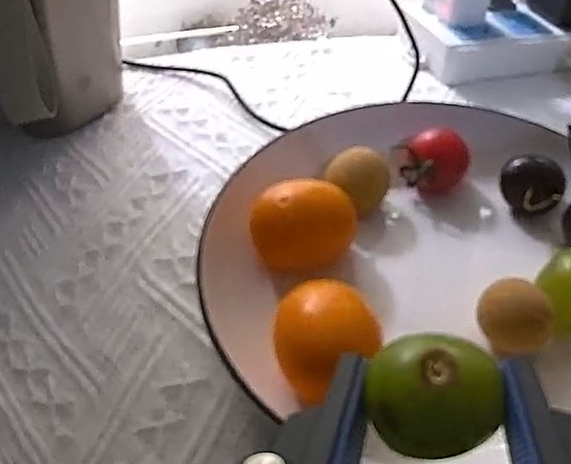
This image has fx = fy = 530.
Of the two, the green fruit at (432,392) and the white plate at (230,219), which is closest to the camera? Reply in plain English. The green fruit is closest.
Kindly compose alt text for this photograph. A gripper grasps a green fruit over a plate of assorted small fruits on a patterned tablecloth.
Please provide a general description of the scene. A gripper holds a green fruit above a round, dark-rimmed plate on which several other small fruits of various colours are arranged. The plate rests on a pale, textured tablecloth. A dark cable, a greyish container and a white object with blue sections are visible in the background.
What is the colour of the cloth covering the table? White or pale grey
